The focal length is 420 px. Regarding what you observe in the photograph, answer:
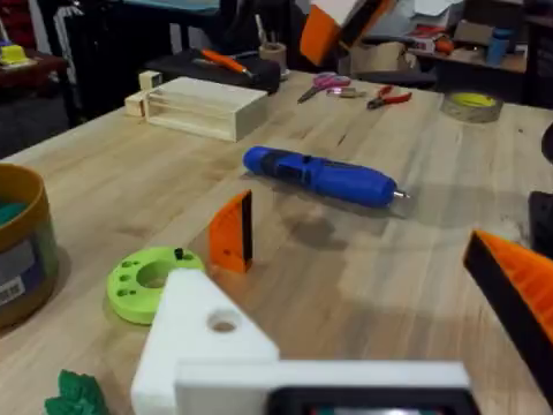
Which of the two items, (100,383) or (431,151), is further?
(431,151)

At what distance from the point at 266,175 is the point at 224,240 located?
18.7cm

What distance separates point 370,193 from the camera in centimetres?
49.9

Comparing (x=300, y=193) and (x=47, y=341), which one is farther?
(x=300, y=193)

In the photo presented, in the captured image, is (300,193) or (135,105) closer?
(300,193)

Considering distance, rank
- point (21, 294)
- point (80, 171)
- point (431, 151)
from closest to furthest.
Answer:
point (21, 294), point (80, 171), point (431, 151)

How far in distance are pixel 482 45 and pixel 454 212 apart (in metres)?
1.736

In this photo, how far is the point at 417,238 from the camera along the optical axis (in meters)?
0.476

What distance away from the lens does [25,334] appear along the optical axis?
0.350 metres

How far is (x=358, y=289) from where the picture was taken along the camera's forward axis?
0.404m

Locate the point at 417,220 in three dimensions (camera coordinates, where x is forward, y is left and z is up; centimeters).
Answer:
(50.5, -17.0, -1.6)

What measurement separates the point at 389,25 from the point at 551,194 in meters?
1.752

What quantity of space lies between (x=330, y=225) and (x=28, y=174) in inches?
12.36

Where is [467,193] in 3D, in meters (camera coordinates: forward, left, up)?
(0.563, -0.255, 0.019)

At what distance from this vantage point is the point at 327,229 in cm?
48.4

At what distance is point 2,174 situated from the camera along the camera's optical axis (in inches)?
15.55

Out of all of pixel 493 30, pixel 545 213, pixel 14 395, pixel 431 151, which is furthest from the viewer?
pixel 493 30

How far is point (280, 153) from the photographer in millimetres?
562

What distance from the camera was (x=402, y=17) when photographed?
2117 millimetres

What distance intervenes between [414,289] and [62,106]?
3.441m

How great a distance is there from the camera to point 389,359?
33.9 centimetres

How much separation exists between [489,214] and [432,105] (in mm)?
399

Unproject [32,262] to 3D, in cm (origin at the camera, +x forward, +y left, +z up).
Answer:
(34.4, 20.0, -4.5)
